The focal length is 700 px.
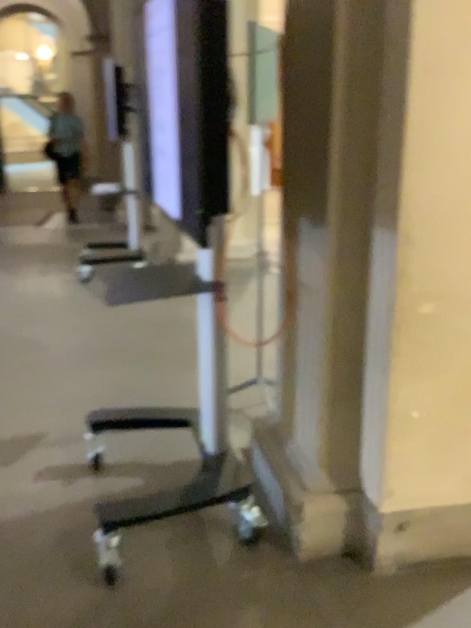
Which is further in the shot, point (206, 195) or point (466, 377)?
point (466, 377)

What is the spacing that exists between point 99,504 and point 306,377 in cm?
90

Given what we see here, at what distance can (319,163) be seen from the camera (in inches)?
87.6

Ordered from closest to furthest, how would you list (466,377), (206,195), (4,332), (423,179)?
(206,195), (423,179), (466,377), (4,332)

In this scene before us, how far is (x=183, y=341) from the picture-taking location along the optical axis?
4524mm

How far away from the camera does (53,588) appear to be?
87.5 inches

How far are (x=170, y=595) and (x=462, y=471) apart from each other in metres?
1.03

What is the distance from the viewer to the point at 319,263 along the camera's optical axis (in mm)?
2271

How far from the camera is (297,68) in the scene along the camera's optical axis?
2241mm

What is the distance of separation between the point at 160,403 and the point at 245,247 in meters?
1.02

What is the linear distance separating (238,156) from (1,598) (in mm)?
1545

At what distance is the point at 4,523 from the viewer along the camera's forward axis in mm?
2573

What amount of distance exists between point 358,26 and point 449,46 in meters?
0.28

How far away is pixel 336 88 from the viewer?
82.2 inches

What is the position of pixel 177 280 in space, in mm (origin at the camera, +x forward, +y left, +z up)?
(2757, 230, 132)

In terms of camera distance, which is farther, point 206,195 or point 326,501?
point 326,501

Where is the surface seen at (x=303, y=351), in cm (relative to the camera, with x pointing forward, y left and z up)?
(240, -23, -13)

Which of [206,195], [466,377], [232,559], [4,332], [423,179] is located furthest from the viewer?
[4,332]

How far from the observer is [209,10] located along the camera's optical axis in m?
1.77

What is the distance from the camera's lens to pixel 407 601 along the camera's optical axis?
2.18 metres

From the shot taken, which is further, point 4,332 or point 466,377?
point 4,332

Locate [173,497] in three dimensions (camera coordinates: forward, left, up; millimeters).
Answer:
(2411, 213, -634)

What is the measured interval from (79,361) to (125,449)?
47.1 inches
